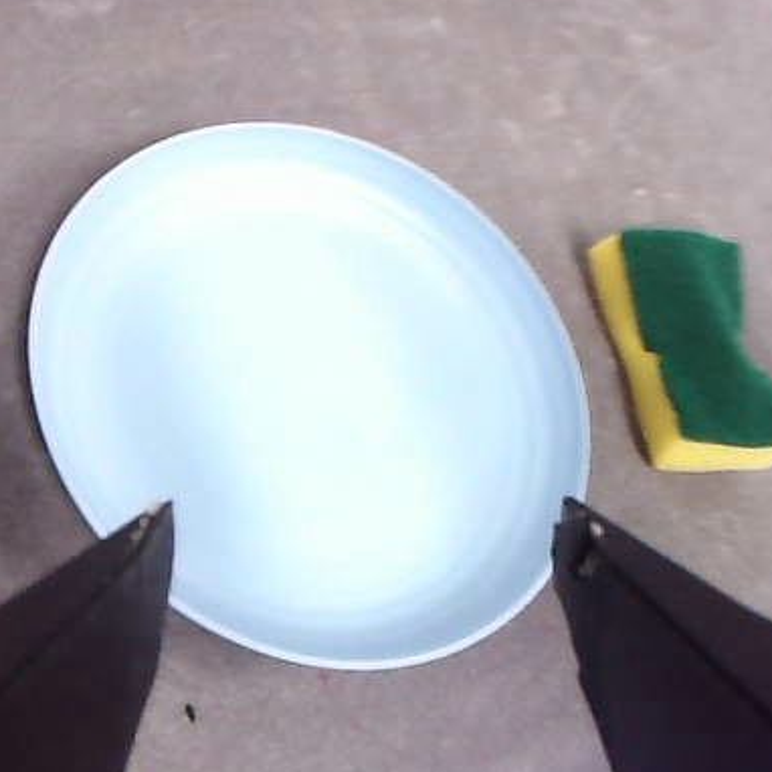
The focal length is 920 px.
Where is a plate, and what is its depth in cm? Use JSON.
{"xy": [308, 391], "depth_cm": 33.7}
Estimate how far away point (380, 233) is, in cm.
37.9
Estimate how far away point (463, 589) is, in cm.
32.0
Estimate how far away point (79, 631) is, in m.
0.10
